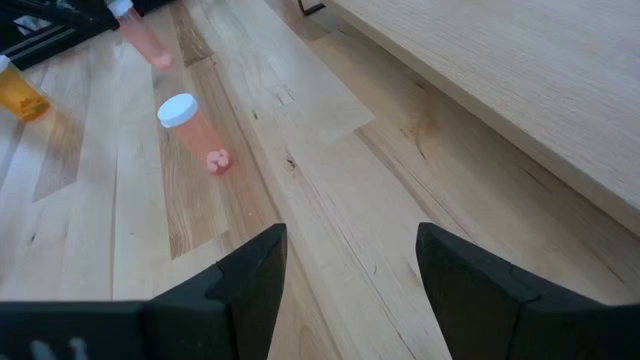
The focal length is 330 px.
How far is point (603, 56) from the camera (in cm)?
16.3
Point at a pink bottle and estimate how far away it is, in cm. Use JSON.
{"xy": [181, 118], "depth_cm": 21.6}
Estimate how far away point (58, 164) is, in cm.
33.8
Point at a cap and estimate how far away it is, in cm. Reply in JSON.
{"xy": [5, 60], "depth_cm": 39.3}
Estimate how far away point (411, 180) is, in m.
0.205
